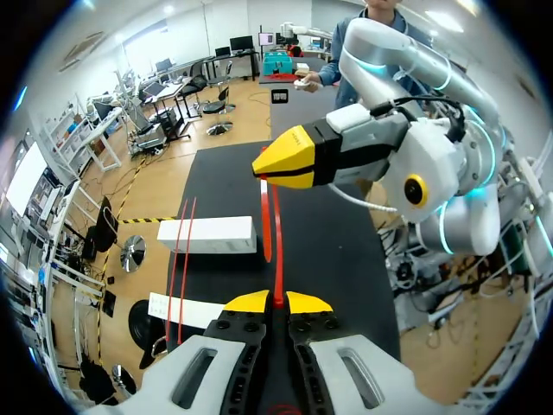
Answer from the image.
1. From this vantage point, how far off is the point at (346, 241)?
Around 546 millimetres.
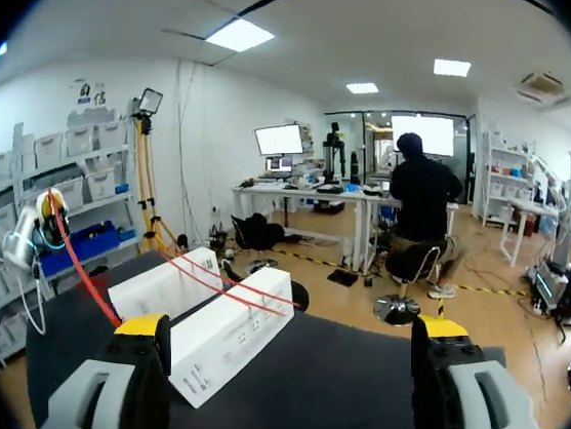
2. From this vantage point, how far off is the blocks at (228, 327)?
Around 265 millimetres.
